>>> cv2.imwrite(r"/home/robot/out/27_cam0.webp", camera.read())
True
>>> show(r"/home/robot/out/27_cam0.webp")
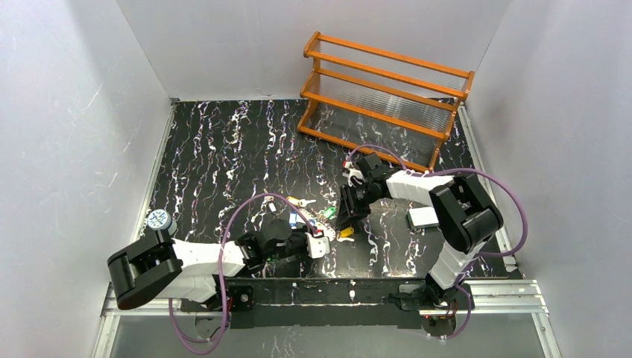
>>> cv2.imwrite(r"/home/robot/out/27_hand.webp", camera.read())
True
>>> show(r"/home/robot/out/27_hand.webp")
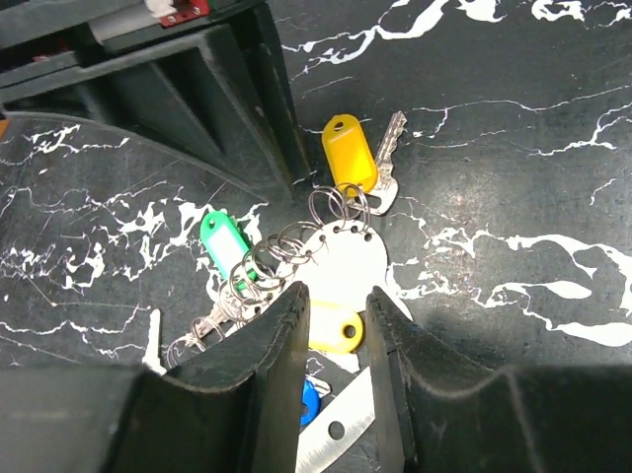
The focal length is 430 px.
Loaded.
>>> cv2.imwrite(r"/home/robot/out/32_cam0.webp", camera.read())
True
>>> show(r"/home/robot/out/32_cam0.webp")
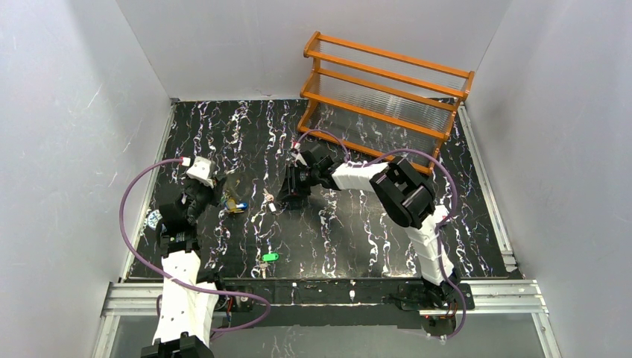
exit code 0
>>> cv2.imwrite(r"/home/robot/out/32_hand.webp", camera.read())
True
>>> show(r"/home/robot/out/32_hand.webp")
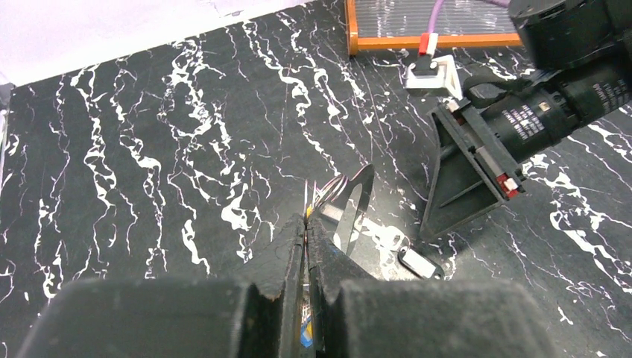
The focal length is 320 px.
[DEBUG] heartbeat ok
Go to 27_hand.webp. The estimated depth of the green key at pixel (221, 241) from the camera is 24.3 cm.
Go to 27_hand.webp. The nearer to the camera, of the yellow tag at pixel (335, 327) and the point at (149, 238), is the yellow tag at pixel (335, 327).
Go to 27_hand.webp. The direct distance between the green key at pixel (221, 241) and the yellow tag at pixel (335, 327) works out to 8.6 cm.
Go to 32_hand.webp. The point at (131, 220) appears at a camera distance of 36.0 cm.
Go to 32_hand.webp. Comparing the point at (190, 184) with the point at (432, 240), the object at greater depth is the point at (190, 184).
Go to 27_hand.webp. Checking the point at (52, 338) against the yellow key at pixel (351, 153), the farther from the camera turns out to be the point at (52, 338).
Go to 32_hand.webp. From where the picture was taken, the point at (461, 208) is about 28.5 cm away.
